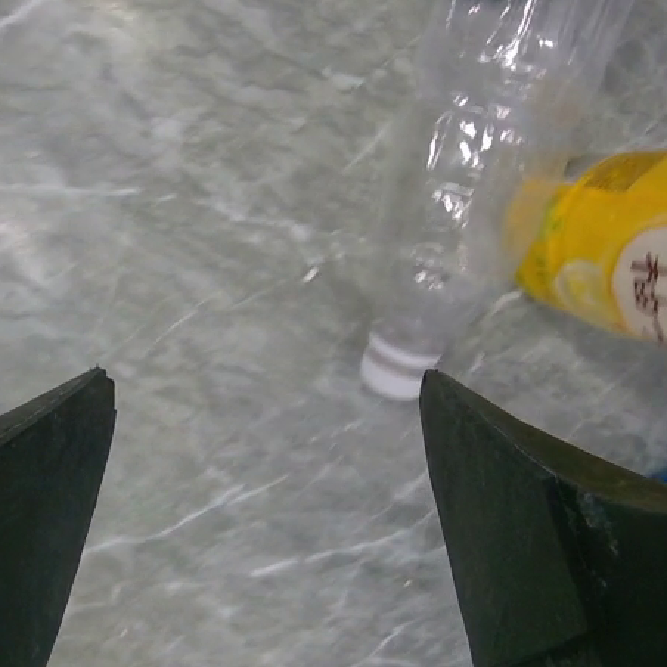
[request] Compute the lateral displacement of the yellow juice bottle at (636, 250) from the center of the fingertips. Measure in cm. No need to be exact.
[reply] Right: 11 cm.
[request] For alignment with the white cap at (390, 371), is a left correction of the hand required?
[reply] Nope.
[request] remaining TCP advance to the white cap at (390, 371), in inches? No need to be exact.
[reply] 2 in.
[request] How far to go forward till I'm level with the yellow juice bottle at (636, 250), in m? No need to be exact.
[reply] 0.04 m.
